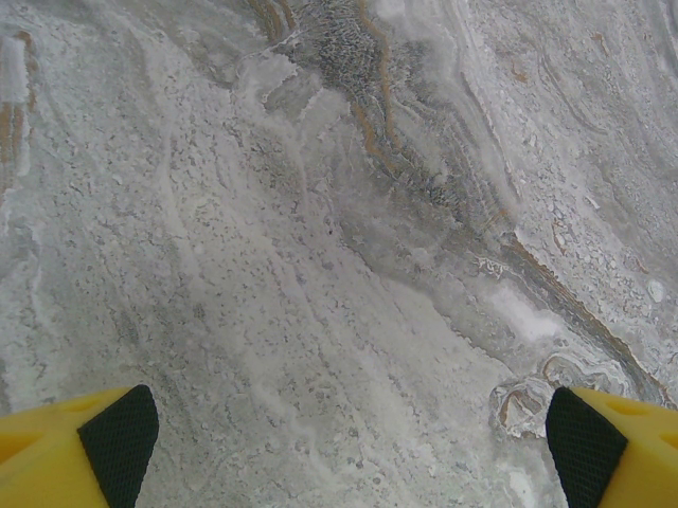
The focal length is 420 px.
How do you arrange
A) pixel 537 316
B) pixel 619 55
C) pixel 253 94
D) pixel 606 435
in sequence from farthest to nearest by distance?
pixel 619 55, pixel 537 316, pixel 253 94, pixel 606 435

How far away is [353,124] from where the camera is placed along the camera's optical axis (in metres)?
0.15

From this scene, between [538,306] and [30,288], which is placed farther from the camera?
[538,306]

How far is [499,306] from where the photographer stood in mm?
163

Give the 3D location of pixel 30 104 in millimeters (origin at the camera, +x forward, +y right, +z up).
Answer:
(117, -90, 43)

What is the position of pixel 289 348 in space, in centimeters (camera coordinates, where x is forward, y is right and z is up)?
(13.2, -1.7, -3.0)

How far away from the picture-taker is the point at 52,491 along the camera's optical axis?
0.06 meters

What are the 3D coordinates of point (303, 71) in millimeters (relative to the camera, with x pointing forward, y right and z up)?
(149, -15, 66)

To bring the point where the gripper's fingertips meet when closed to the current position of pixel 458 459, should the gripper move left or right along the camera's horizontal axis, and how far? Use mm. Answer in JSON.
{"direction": "right", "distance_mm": 39}

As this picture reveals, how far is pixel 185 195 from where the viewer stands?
0.421 feet

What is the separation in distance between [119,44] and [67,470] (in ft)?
0.40

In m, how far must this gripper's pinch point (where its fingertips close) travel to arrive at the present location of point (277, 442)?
0.05

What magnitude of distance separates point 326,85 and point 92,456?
0.430 feet

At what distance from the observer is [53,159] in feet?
0.38

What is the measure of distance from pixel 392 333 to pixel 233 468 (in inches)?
2.56

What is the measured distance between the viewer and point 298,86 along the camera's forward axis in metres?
0.15

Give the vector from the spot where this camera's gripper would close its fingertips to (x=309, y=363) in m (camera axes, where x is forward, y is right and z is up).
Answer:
(0.041, -0.012, 0.000)

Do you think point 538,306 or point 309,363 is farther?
point 538,306

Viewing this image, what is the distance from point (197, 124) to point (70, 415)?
92 millimetres

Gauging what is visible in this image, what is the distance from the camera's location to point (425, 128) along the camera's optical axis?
16.4 cm

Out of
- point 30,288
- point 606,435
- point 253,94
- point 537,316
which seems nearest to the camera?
point 606,435

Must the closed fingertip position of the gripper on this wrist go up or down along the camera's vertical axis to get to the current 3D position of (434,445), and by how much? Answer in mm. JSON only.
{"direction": "down", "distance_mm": 31}

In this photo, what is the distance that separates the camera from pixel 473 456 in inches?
5.86

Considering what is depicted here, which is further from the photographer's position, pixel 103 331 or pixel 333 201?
pixel 333 201

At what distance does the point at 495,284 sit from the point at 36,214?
155 mm

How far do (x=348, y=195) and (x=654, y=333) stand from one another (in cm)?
16.0

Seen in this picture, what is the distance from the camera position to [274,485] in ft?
0.41
